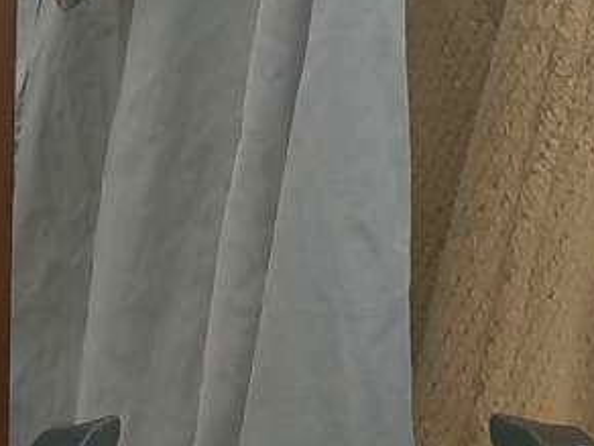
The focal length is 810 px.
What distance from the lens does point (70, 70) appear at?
1.235ft

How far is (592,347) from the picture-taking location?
22.1 cm

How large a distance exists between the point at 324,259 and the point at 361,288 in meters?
0.010

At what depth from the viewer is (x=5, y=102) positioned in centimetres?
37.4

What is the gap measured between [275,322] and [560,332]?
83mm

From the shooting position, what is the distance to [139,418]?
0.960ft

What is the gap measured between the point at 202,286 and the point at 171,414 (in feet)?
0.157

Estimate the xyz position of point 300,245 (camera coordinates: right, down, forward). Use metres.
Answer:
(0.001, 0.005, 0.180)

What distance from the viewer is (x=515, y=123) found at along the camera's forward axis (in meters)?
0.219

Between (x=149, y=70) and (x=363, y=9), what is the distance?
0.129m

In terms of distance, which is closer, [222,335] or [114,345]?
[222,335]

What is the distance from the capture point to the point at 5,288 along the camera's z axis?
380 mm

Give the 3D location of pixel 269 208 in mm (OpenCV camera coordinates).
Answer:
(-7, -3, 196)

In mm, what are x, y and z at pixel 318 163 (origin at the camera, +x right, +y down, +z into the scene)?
(5, -13, 179)

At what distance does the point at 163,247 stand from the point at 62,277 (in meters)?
0.125

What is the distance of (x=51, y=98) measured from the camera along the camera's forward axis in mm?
385

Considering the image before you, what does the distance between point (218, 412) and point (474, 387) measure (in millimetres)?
69

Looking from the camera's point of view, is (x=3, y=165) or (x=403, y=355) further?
(x=3, y=165)

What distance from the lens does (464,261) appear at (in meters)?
0.222

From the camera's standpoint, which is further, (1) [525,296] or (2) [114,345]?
(2) [114,345]

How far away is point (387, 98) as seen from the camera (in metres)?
0.179
